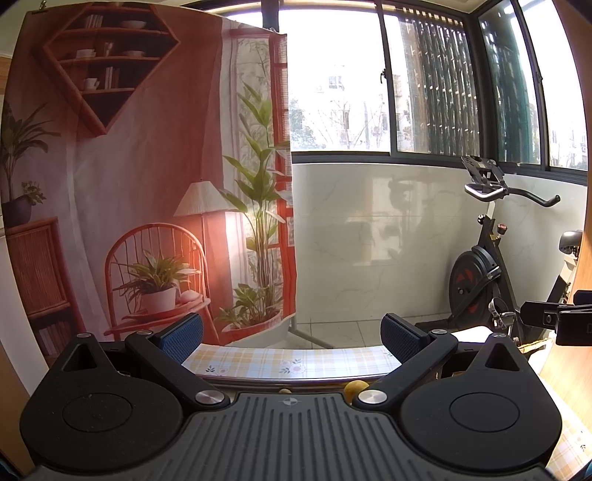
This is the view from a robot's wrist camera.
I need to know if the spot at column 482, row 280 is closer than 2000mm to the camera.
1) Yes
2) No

1

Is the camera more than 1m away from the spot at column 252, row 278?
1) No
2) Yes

2

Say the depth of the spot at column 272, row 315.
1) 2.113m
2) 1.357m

2

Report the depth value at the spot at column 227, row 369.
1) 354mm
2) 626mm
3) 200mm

2

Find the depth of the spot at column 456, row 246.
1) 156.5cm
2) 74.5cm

1

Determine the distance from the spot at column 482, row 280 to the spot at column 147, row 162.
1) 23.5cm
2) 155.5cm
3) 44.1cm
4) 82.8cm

2

